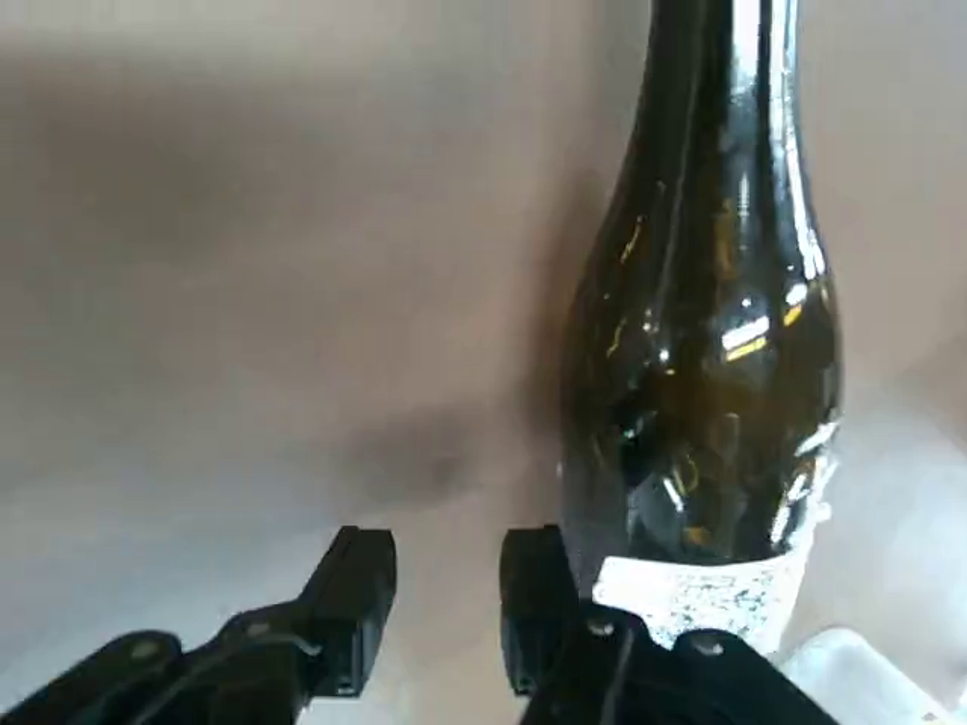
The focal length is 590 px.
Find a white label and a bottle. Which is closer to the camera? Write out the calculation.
White label: pixel (747, 600), depth ≈ 17.7 cm
Bottle: pixel (703, 373), depth ≈ 15.2 cm
Comparison: 15.2 < 17.7
Closer: bottle
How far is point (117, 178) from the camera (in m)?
0.132
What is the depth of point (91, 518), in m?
0.163
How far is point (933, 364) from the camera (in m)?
0.341
